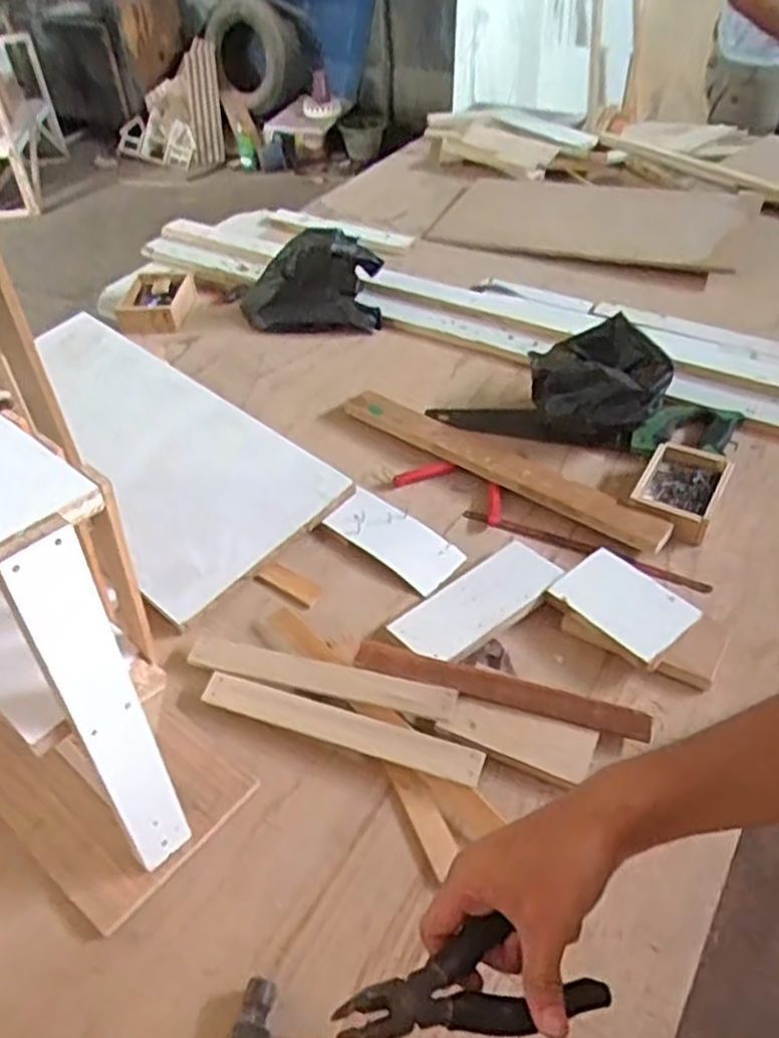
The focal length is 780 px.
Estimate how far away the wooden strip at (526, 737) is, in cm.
75.3
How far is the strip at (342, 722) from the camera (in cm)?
75.6
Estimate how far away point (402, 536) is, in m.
0.94
